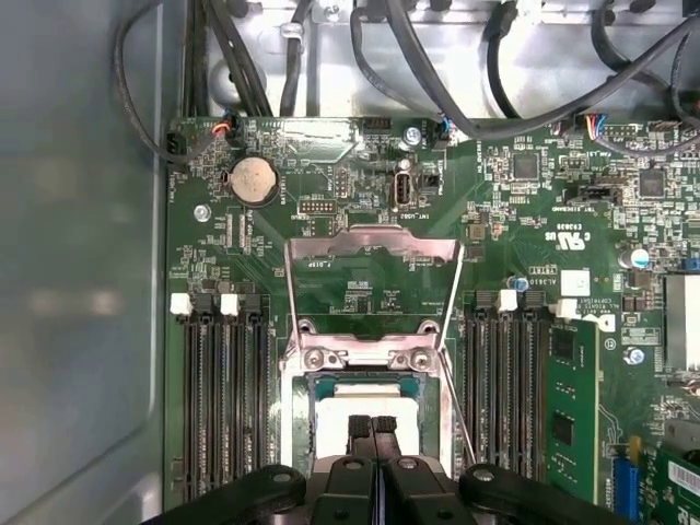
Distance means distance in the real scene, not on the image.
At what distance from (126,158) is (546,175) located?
178mm

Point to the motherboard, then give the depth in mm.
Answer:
(524, 219), 196 mm

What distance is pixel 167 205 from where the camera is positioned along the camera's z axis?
0.642ft

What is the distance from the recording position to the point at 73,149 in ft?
0.433

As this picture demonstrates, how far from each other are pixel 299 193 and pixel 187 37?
9.8 centimetres

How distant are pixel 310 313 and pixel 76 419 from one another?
3.73 inches

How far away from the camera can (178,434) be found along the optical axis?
19.1 cm

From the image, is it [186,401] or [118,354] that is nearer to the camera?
[118,354]

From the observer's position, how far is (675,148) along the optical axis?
0.184 meters

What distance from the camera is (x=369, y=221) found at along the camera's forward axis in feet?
0.640

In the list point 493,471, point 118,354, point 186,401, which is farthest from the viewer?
point 186,401

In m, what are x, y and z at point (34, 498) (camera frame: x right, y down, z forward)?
(-0.085, 0.063, 0.117)

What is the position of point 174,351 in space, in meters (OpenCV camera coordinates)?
(-0.077, 0.037, 0.191)

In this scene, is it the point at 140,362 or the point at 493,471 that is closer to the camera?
the point at 493,471

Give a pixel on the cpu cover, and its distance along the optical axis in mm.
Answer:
(373,242), 194 mm

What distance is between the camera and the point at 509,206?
196 mm

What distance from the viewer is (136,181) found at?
0.568ft

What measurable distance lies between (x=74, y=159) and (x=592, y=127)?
0.630 feet

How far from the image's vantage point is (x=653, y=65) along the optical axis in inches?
7.67
